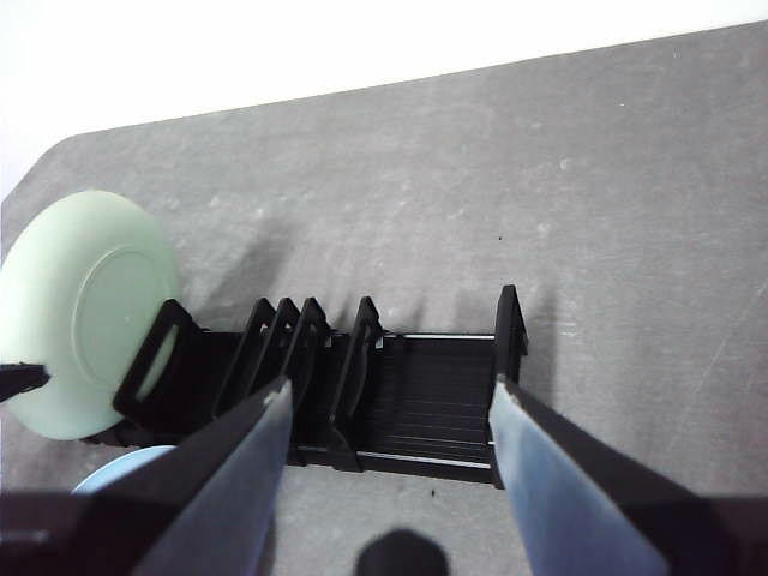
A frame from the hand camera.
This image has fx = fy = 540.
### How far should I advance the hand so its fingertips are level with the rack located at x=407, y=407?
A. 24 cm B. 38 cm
A

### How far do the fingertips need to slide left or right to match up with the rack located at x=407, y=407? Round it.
Right: 1 cm.

